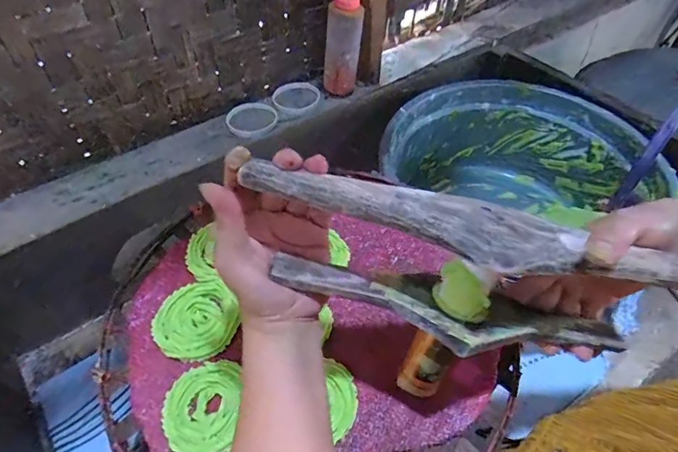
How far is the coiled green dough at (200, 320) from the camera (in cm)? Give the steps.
Opposite edges: (151, 321), (239, 321)
Real size ≈ 8.4 cm
Size in the image = 239 − 151 = 88 px
Focal length ≈ 440 px
Distance from the camera = focal length × real size ÷ size in the image = 440 × 8.4 ÷ 88 = 42.0 cm
